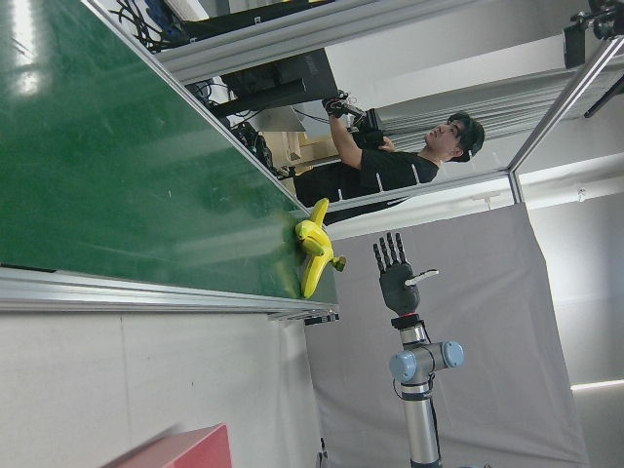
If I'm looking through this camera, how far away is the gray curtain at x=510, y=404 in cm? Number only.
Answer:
162.9
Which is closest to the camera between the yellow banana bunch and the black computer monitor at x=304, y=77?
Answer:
yellow banana bunch
